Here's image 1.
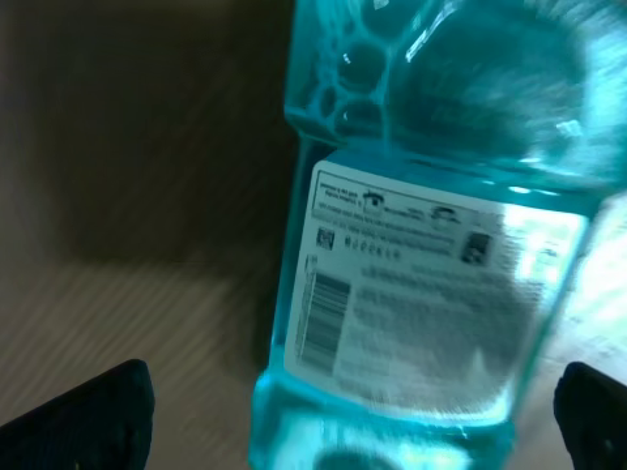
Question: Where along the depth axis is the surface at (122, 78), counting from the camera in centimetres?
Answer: 12.1

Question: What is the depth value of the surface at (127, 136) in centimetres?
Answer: 12.7

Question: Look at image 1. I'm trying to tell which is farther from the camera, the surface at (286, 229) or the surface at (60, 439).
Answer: surface at (286, 229)

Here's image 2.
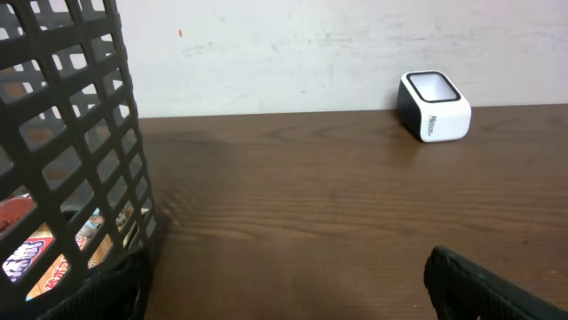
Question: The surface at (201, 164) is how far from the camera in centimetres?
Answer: 45.4

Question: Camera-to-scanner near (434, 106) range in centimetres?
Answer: 46.1

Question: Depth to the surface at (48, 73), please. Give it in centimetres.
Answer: 14.4

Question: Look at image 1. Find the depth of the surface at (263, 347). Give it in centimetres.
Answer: 14.5

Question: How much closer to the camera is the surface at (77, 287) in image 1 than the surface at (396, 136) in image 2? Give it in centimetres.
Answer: 35.9

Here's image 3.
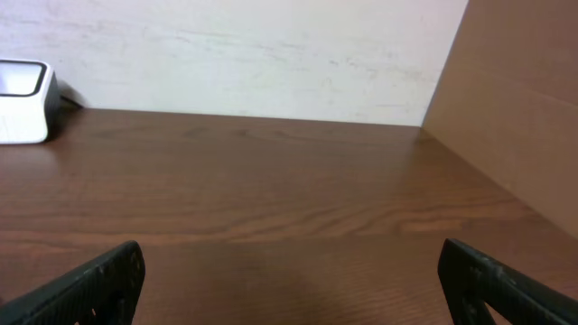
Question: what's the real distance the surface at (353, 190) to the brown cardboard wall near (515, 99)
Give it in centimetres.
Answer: 33.1

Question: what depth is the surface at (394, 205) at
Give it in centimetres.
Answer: 41.2

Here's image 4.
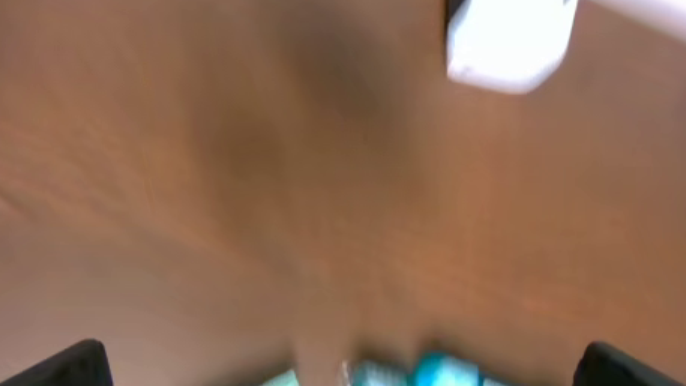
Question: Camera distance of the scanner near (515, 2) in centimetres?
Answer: 37.6

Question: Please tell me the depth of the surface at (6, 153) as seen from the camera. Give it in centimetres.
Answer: 30.6

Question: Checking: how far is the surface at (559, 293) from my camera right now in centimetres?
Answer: 40.3

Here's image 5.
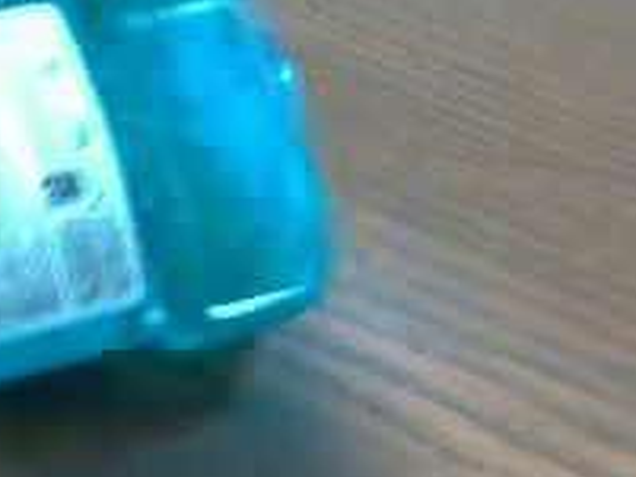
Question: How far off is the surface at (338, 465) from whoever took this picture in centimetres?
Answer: 20.5

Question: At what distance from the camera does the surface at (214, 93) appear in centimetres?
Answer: 17.8

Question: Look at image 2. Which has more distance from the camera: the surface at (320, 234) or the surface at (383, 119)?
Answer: surface at (383, 119)

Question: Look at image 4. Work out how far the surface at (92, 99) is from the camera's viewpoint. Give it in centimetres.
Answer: 32.9

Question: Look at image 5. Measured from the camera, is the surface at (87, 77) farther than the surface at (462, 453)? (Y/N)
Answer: N.

